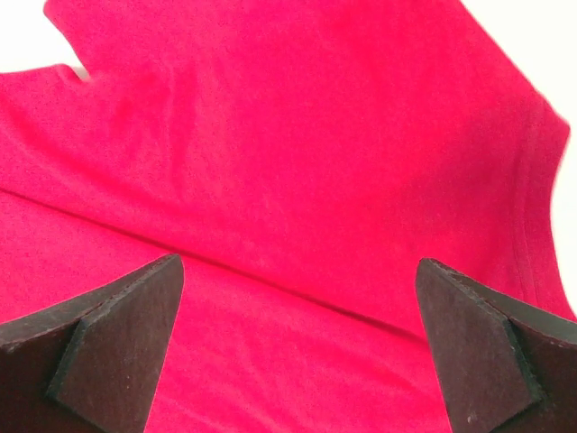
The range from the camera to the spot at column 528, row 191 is 221 mm.
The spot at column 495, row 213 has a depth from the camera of 227 mm.
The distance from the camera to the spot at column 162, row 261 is 134 mm.
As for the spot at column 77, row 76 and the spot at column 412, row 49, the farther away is the spot at column 77, row 76.
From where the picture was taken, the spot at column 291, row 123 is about 247 mm away.
